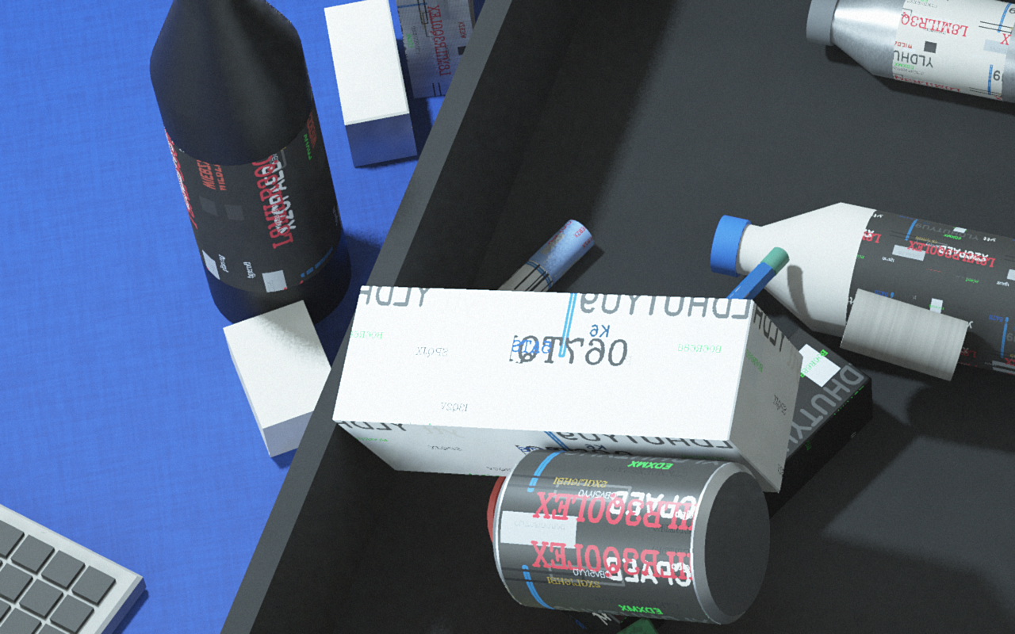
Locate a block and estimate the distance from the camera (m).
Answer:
(279, 372), 1.964 m

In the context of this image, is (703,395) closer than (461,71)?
Yes

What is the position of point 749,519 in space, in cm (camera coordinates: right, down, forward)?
(11.1, 9.3, 175.3)

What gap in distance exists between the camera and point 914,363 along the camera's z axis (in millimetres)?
1890

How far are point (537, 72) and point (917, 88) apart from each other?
20.5cm

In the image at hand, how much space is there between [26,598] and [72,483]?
8.1 cm

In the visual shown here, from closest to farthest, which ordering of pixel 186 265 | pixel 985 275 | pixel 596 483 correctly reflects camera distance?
pixel 596 483 → pixel 985 275 → pixel 186 265

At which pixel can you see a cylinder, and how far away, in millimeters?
(904, 334), 1885 millimeters

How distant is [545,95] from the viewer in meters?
2.071

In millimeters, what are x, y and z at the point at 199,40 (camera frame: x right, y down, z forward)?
(-148, -133, 1835)

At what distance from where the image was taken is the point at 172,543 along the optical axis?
1.944 meters

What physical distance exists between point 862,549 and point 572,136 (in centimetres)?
30.2

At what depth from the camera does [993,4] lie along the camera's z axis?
6.640ft

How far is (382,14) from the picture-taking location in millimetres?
2075

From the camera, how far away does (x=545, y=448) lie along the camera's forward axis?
180.2 cm

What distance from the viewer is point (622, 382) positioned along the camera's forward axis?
1769mm

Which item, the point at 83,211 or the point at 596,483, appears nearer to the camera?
the point at 596,483

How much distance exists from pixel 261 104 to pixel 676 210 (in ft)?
0.898

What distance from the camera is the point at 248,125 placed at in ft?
6.114
